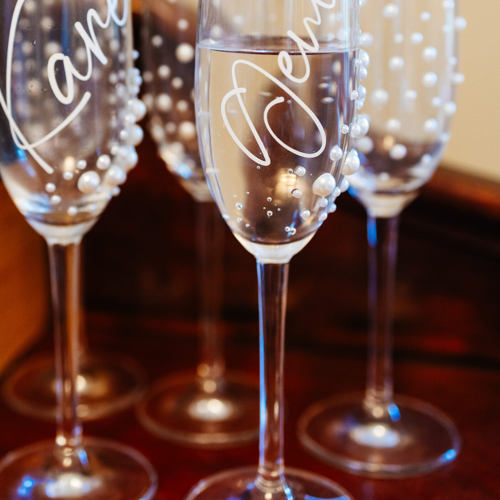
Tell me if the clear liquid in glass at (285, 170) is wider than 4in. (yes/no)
no
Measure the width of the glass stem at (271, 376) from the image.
I'd say 0.3in.
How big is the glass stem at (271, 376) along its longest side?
Roughly 3.2in.
